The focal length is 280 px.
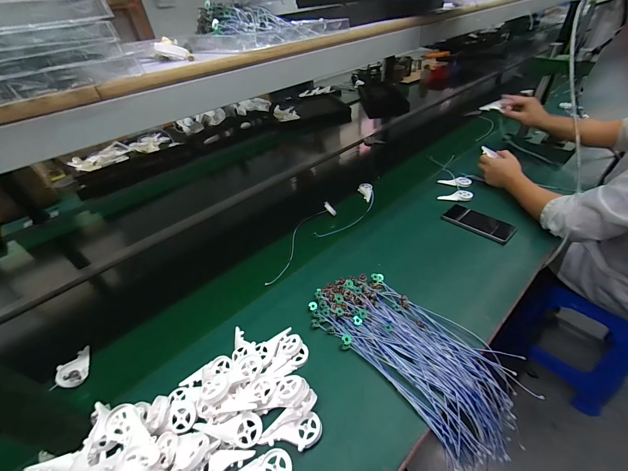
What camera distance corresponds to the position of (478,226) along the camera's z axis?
74.7 cm

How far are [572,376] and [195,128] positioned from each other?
1820 mm

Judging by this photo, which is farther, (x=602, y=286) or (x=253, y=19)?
(x=602, y=286)

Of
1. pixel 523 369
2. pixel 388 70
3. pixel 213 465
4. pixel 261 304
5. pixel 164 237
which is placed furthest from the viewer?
pixel 388 70

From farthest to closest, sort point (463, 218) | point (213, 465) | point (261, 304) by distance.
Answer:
point (463, 218) > point (261, 304) > point (213, 465)

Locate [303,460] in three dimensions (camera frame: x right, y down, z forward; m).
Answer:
(-0.015, 0.313, 0.394)

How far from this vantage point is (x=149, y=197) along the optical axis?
1201 millimetres

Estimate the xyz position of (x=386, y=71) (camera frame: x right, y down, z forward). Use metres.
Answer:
(0.478, -1.086, 1.875)

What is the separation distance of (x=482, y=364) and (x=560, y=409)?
37.32 inches

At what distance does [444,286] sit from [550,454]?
38.85 inches

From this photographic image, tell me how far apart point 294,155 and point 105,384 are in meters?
1.941

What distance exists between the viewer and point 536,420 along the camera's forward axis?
1.083 metres

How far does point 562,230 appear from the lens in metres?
0.651

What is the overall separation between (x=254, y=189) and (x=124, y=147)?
0.630 metres

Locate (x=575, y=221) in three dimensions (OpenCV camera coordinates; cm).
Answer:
(57.7, -3.0, 62.3)

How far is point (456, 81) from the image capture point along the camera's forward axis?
1952mm

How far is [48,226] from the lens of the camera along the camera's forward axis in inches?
40.08

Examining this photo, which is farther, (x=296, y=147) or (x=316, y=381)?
(x=296, y=147)

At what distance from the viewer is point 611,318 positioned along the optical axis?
0.861 m

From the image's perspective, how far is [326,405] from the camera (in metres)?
0.446

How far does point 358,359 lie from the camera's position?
505mm

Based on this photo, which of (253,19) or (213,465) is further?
(253,19)

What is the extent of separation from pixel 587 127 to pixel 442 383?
0.900 meters
